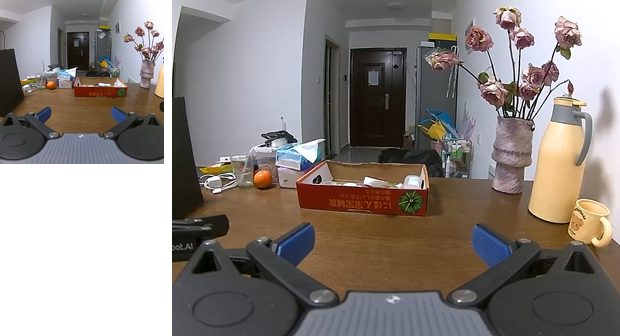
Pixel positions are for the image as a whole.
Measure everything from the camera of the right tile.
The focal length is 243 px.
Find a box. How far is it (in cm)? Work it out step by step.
Pixel: (362, 193)
Edges: (295, 185), (430, 190)
Apparent size = √((430 - 295)² + (190 - 185)²) = 135 px
Actual size ≈ 33.4 cm
Distance from the camera = focal length × actual size / apparent size = 243 × 33.4 / 135 = 60.1 cm
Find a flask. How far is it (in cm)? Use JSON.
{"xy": [557, 160], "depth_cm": 48.8}
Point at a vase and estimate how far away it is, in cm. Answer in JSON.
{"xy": [512, 154], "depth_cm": 68.1}
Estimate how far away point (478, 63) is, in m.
2.015
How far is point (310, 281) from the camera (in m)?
0.061
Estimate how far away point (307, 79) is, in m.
2.961
